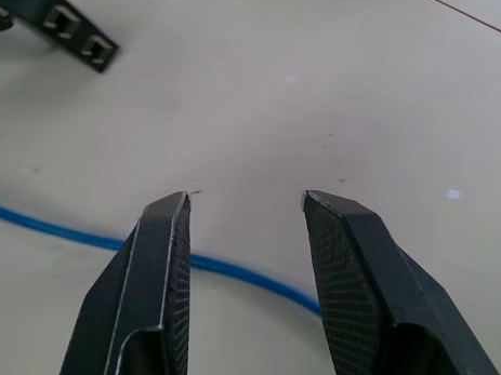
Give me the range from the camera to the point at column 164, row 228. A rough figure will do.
approximately 0.08 m
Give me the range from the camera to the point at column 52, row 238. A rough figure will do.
approximately 0.17 m
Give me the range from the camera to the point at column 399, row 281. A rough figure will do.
approximately 0.07 m
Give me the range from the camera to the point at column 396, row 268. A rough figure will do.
approximately 0.07 m
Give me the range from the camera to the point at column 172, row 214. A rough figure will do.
approximately 0.08 m
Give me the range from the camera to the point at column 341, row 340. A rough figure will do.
approximately 0.08 m
